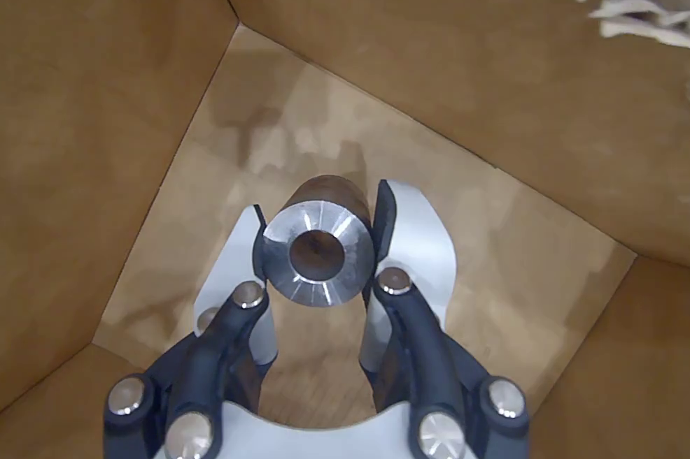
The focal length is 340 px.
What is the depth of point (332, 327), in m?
0.215
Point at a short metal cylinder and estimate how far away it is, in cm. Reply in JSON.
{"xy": [317, 249], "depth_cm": 10.8}
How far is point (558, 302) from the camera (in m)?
0.220
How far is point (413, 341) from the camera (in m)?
0.072
